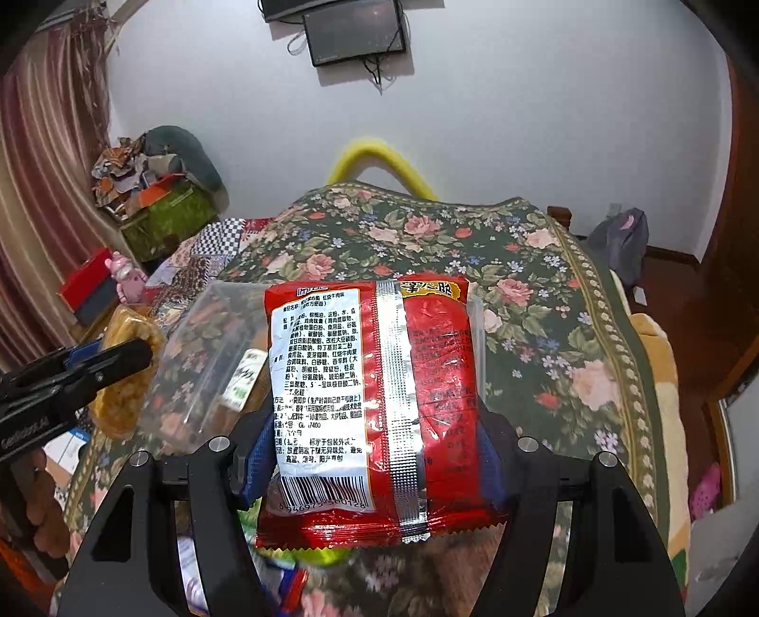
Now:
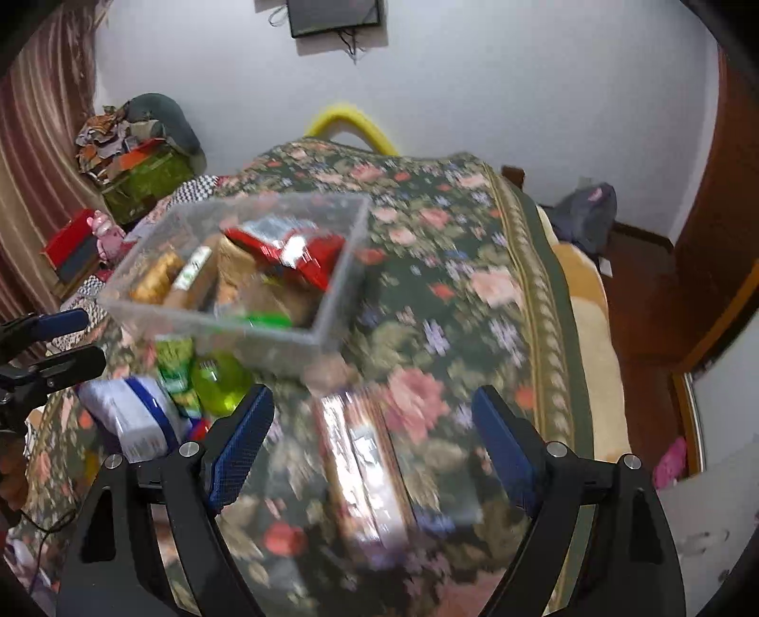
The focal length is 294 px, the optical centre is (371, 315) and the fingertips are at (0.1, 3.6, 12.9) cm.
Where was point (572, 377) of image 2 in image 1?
[658, 471]
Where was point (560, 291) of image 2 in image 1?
[646, 378]
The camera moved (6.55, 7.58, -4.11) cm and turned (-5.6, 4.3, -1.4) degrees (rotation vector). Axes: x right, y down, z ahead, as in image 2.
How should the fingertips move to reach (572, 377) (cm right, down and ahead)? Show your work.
In image 1: (658, 471)
Lens distortion: too large to triangulate
Depth by eye ≈ 20.1 cm
Right of the camera ≈ 17.0 cm
Down from the camera ≈ 5.3 cm
Offset = (right, down, depth) - fingertips = (17.0, 5.3, 20.1) - (0.1, 3.6, 12.9) = (16.9, 1.7, 7.2) cm
If I closed now, would that point be between the fingertips? no
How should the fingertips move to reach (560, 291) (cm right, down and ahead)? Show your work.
In image 1: (646, 378)
Lens distortion: too large to triangulate
Depth by eye ≈ 25.8 cm
Right of the camera ≈ 19.7 cm
Down from the camera ≈ -2.4 cm
Offset = (right, down, depth) - fingertips = (19.7, -2.4, 25.8) - (0.1, 3.6, 12.9) = (19.6, -6.0, 12.9) cm
If I closed now, would that point be between the fingertips? no
